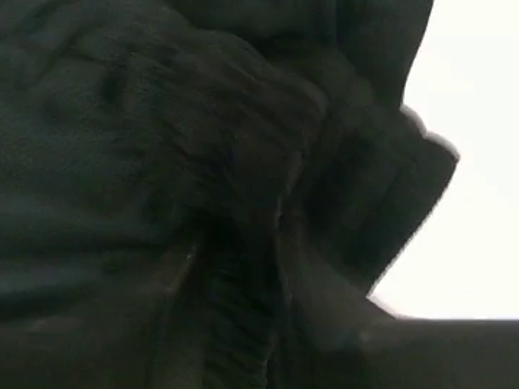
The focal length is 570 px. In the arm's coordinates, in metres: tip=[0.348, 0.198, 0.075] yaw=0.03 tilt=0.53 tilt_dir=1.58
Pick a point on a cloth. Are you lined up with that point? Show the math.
Cloth: at (102, 28)
Where the gripper would land: (245, 147)
Offset right in the image ≈ -0.038 m
Offset up in the image ≈ 0.047 m
Image right, in the arm's axes = (cos(yaw), sin(yaw)) = (cos(0.03), sin(0.03)) = (1.000, 0.030)
Image up, in the arm's axes = (-sin(yaw), cos(yaw)) = (-0.030, 1.000)
Move = offset right × image right + offset up × image up = -0.038 × (1.000, 0.030) + 0.047 × (-0.030, 1.000) = (-0.039, 0.046) m
Target = tip + move = (0.348, 0.198) + (-0.039, 0.046) = (0.309, 0.244) m
Distance to move = √((-0.039)² + 0.046²) = 0.060 m
Lined up (within 0.02 m)? 0.060 ≥ 0.02, so no
